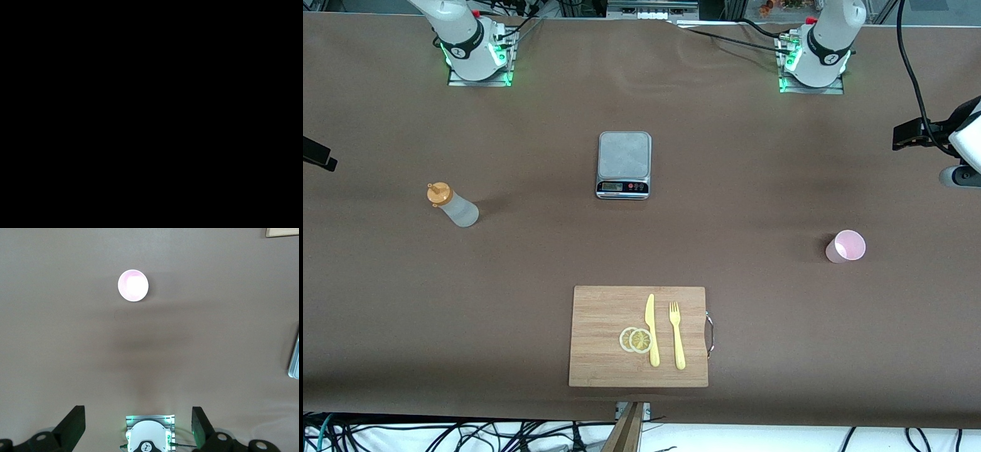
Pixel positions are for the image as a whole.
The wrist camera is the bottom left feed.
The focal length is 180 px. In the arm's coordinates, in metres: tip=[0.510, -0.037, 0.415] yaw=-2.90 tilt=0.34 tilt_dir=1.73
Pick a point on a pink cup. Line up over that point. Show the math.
Pink cup: at (133, 285)
Spot straight below the gripper: (150, 305)
Offset right in the picture ≈ -0.046 m
Offset up in the picture ≈ 0.062 m
Picture right, in the arm's axes = (cos(yaw), sin(yaw)) = (cos(-2.90), sin(-2.90)) = (-0.971, -0.239)
Picture up, in the arm's axes = (-sin(yaw), cos(yaw)) = (0.239, -0.971)
Move = offset right × picture right + offset up × picture up = -0.046 × (-0.971, -0.239) + 0.062 × (0.239, -0.971) = (0.059, -0.049) m
New position = tip + move = (0.510, -0.037) + (0.059, -0.049) = (0.569, -0.086) m
Distance to move = √(0.059² + (-0.049)²) = 0.077 m
Lined up before the move (within 0.02 m)? 0.077 ≥ 0.02, so no
